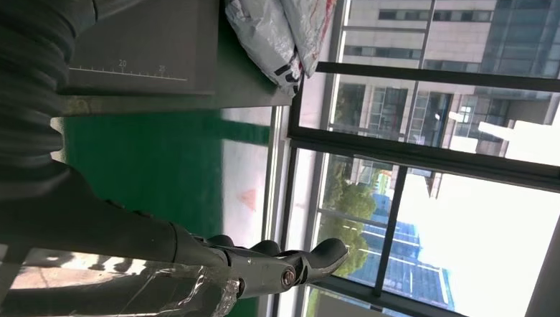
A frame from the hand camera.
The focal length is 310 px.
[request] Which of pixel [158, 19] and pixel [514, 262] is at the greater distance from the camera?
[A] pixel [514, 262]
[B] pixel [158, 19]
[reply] [A]
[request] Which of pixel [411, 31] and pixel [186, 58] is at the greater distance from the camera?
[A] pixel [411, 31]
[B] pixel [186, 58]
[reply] [A]
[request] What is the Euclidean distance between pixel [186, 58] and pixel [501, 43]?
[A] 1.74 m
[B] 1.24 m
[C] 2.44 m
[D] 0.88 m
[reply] [C]
